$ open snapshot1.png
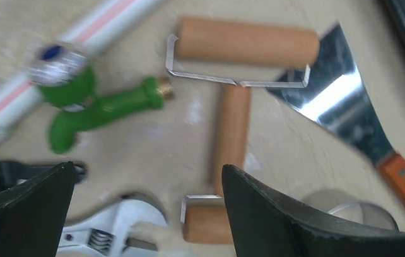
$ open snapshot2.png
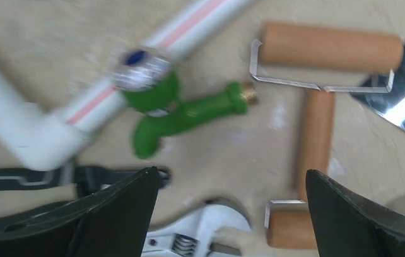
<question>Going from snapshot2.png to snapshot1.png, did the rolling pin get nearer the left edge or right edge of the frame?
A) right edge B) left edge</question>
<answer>B) left edge</answer>
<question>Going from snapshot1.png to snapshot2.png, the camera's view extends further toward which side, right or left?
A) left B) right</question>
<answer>A) left</answer>
